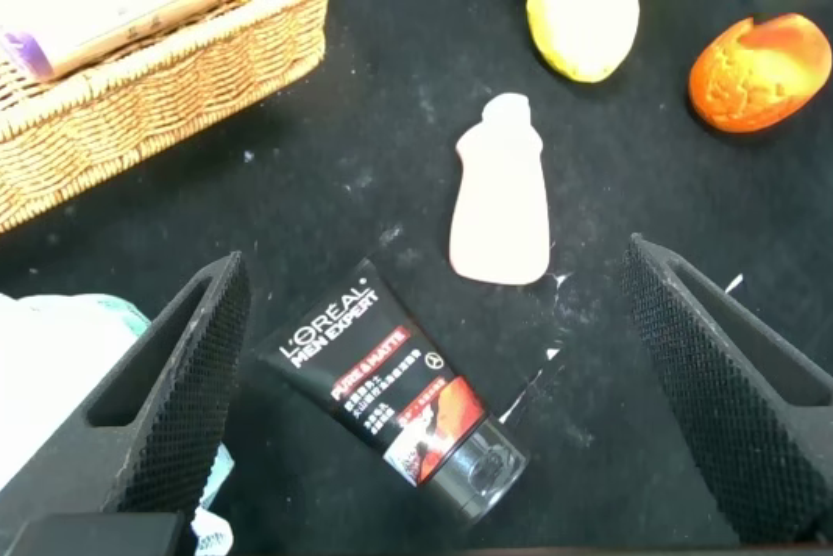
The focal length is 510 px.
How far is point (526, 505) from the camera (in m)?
0.254
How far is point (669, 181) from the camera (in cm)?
34.4
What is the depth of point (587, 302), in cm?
29.9
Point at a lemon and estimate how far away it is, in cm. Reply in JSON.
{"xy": [582, 28], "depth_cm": 31.1}
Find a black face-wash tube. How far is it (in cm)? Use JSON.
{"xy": [358, 356], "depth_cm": 23.6}
